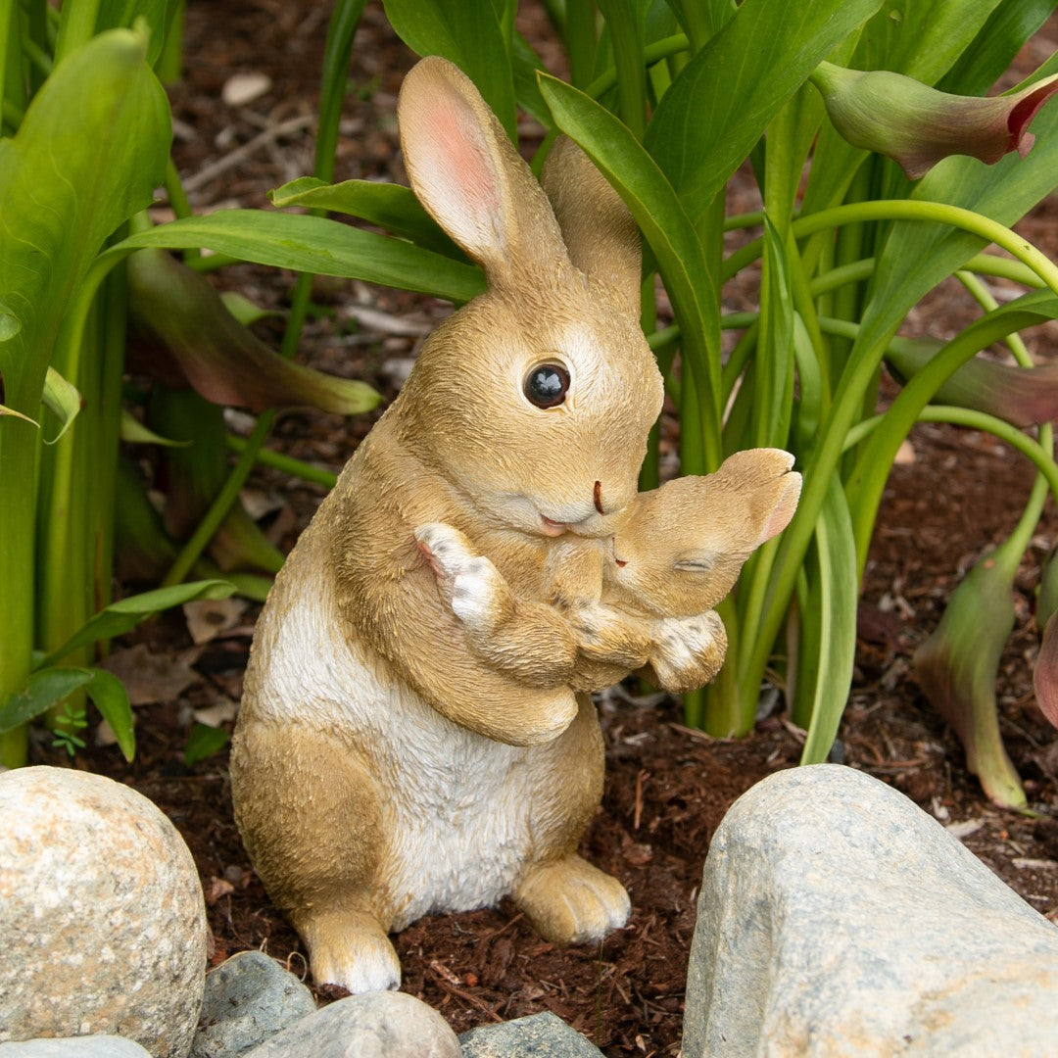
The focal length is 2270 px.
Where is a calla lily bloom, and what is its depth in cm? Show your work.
Location: (975, 674)
Endpoints: (970, 570), (995, 803)
Apparent size = sqrt((995 - 970)^2 + (803 - 570)^2) = 234 px
Physical size: about 8.3 cm
Depth = focal length * physical size / apparent size = 2270 * 8.3 / 234 = 80.5 cm
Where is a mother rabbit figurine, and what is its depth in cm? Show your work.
Location: (371, 617)
Endpoints: (371, 985), (562, 147)
Apparent size = sqrt((562 - 371)^2 + (985 - 147)^2) = 859 px
Physical size: about 25.2 cm
Depth = focal length * physical size / apparent size = 2270 * 25.2 / 859 = 66.6 cm
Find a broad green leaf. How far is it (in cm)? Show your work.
Location: (658, 235)
Endpoints: (556, 79), (718, 463)
Apparent size = sqrt((718 - 556)^2 + (463 - 79)^2) = 417 px
Physical size: about 12.2 cm
Depth = focal length * physical size / apparent size = 2270 * 12.2 / 417 = 66.4 cm
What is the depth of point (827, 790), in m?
0.623
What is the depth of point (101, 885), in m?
0.608
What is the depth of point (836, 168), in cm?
75.3
